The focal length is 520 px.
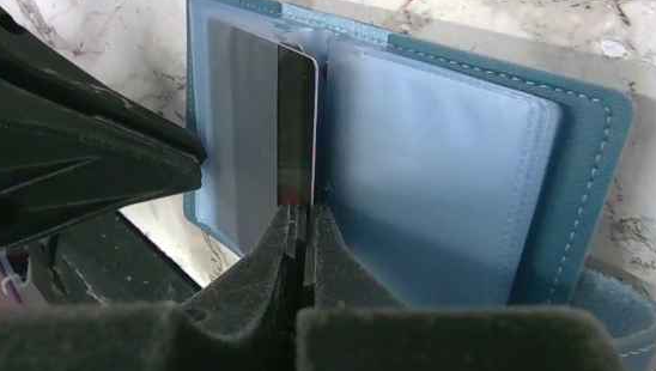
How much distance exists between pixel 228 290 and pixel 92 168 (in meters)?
0.11

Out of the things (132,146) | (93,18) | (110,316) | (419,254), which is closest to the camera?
(110,316)

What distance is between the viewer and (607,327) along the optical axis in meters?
0.12

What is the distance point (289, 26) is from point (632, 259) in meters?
0.11

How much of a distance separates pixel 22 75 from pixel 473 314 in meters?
0.18

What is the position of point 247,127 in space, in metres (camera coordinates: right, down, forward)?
(-0.027, -0.020, 0.176)

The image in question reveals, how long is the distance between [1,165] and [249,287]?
12.6 centimetres

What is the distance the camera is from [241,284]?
0.09m

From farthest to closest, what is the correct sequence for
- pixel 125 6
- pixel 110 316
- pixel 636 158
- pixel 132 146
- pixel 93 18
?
pixel 93 18 → pixel 125 6 → pixel 132 146 → pixel 636 158 → pixel 110 316

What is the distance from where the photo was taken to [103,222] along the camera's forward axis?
0.991 ft

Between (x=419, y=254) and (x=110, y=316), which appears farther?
(x=419, y=254)

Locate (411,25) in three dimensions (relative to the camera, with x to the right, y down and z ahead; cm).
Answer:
(2.3, -4.4, 13.9)

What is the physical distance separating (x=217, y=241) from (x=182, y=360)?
0.19 meters

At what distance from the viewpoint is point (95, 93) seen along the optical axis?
0.18m

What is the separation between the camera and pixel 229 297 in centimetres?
8.2

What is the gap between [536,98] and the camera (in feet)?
0.37

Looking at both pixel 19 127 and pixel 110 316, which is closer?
pixel 110 316

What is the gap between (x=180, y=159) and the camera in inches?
7.41

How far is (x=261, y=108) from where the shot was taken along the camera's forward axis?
0.17 meters

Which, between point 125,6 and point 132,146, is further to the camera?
point 125,6

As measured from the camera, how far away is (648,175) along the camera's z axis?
0.11 m

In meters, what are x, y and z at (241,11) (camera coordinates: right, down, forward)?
(-0.029, -0.059, 0.172)

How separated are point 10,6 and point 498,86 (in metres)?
0.33
